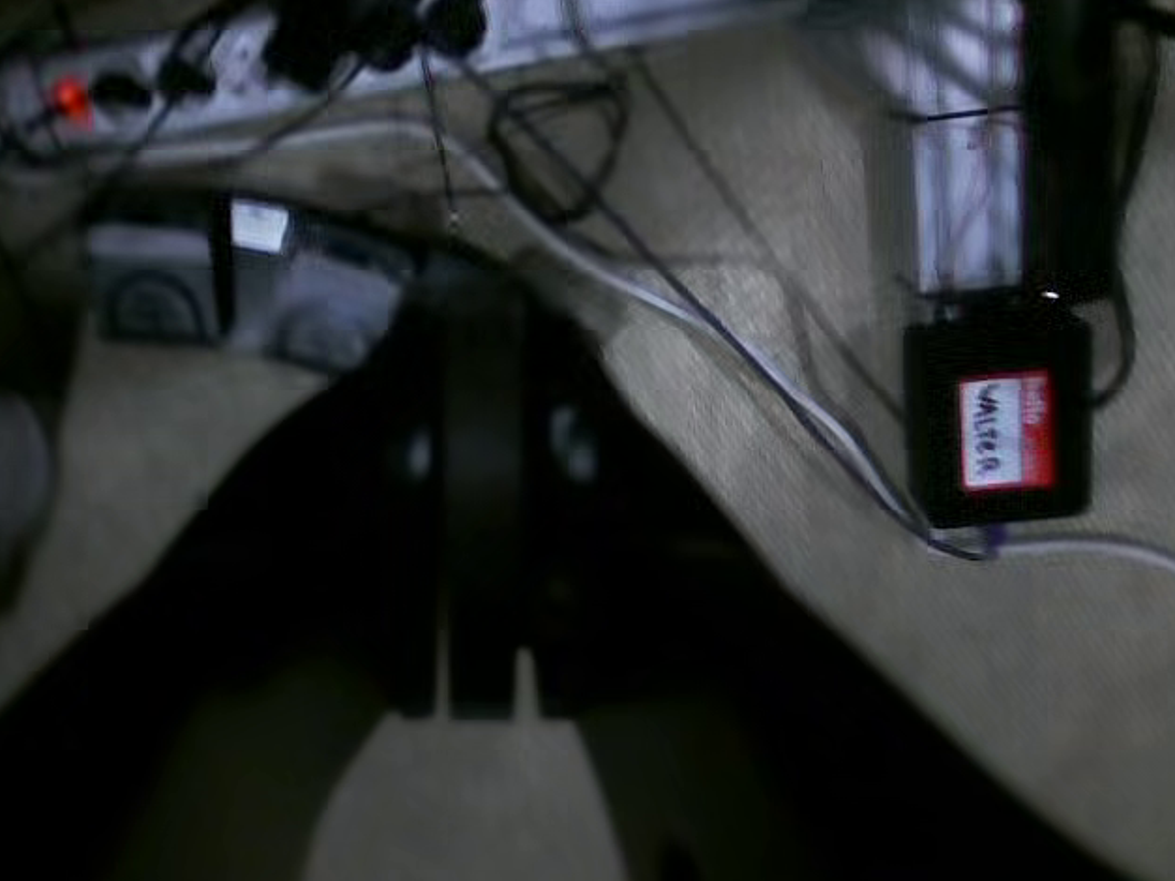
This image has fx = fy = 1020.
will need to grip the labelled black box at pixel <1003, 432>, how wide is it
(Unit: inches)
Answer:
Around 4.2 inches, I'd say.
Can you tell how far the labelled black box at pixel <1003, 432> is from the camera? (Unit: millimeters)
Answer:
It's 616 millimeters away.
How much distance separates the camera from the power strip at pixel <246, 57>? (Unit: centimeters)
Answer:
Approximately 58.8 centimeters.
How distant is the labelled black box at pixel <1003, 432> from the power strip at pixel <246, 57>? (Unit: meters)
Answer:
Looks like 0.504 meters.
